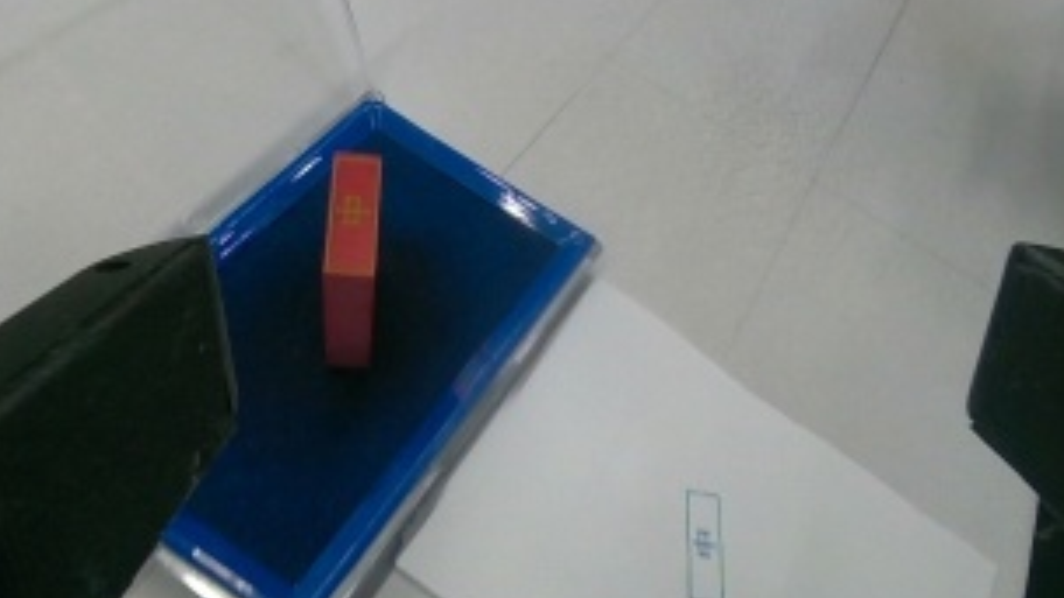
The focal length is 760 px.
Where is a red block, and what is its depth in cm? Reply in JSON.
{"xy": [351, 250], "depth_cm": 15.5}
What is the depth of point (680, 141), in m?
0.281
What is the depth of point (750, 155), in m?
0.286
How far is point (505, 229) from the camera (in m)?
0.222
